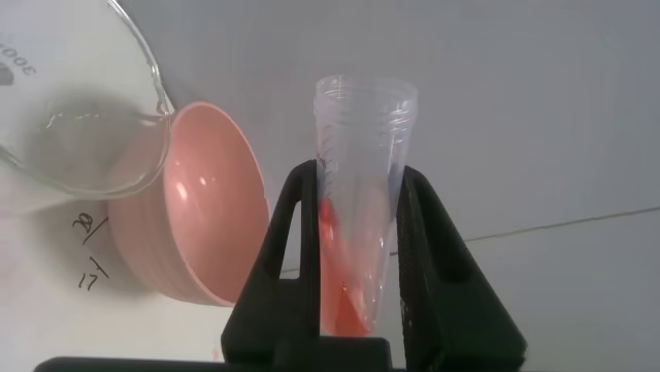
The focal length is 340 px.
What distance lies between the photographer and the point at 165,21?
0.286 metres

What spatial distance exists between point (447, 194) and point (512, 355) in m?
0.330

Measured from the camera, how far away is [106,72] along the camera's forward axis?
0.250 metres

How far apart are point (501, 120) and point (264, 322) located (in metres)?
0.331

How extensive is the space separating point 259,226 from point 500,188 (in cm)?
26.6

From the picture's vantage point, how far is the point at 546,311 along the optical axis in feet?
1.587

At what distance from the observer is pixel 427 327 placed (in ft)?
0.247

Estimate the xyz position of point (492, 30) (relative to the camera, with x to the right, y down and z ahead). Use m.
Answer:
(0.141, -0.136, 0.285)

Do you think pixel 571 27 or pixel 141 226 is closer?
pixel 141 226

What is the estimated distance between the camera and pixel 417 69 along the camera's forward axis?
0.303m

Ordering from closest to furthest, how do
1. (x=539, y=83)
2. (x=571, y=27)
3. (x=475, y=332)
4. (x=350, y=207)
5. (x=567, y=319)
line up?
1. (x=475, y=332)
2. (x=350, y=207)
3. (x=571, y=27)
4. (x=539, y=83)
5. (x=567, y=319)

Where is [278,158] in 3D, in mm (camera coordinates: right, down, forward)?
(-52, -33, 357)

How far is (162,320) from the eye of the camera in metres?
0.256

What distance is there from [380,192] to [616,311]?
0.562m

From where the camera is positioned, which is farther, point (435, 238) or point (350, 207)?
point (350, 207)

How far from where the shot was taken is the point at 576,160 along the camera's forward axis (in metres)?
0.351

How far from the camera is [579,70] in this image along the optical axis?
30.1 centimetres

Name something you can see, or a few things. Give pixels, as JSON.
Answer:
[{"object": "beaker", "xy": [72, 115]}]
